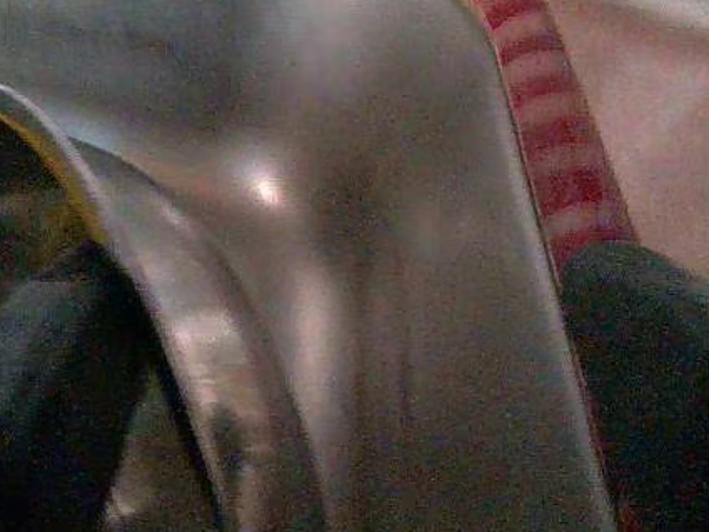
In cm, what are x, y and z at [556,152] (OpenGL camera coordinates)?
(4.6, 2.6, -15.9)

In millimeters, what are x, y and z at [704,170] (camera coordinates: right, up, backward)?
(93, 26, -187)

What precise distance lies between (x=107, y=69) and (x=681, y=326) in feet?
0.72

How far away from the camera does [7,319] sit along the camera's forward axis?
6.9 cm

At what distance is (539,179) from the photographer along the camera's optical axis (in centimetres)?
15.6

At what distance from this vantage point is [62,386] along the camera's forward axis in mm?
67

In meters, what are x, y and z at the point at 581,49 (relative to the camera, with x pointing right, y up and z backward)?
(0.068, 0.065, -0.204)

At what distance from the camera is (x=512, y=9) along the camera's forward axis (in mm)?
188

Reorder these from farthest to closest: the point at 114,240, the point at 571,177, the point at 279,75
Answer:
the point at 279,75 → the point at 571,177 → the point at 114,240

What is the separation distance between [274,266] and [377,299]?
0.06 meters

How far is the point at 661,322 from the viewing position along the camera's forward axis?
0.08 metres

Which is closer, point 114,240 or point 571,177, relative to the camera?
point 114,240

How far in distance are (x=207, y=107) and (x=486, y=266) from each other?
0.14 metres

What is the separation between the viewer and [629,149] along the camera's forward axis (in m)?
0.18

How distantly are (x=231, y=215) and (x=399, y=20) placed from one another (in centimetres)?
11.2

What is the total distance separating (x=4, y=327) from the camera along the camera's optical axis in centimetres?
6.8

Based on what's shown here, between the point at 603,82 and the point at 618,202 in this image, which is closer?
the point at 618,202

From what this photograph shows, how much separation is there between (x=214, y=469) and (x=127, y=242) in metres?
0.03

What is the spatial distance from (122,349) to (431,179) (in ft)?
0.43

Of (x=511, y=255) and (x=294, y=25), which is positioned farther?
(x=294, y=25)

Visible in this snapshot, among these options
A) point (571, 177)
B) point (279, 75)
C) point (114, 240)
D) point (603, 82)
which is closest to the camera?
point (114, 240)

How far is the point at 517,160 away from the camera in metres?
0.16

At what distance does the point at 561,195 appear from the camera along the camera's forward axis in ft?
0.50
